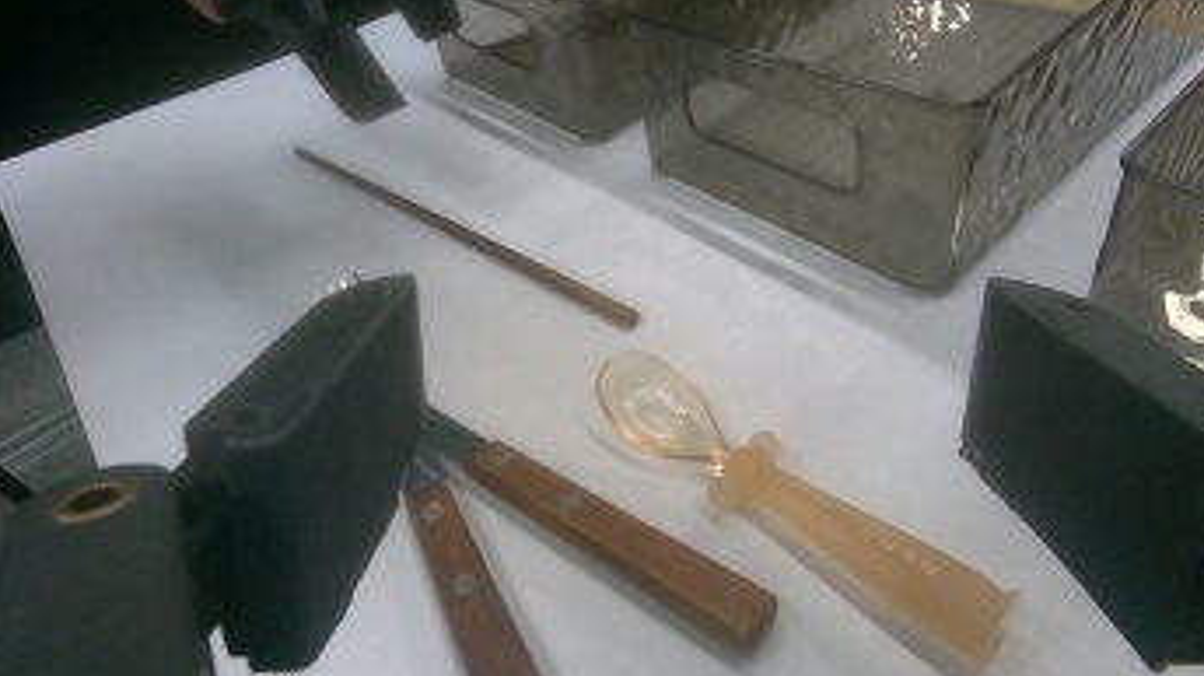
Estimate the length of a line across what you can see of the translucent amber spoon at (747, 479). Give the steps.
True size ≈ 13.5 cm
Opposite edges: (601, 383), (998, 646)
Size in pixels = √((998 − 601)² + (646 − 383)²) = 476 px
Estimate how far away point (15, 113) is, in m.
1.058
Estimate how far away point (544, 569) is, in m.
0.210
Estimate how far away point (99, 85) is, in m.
1.082
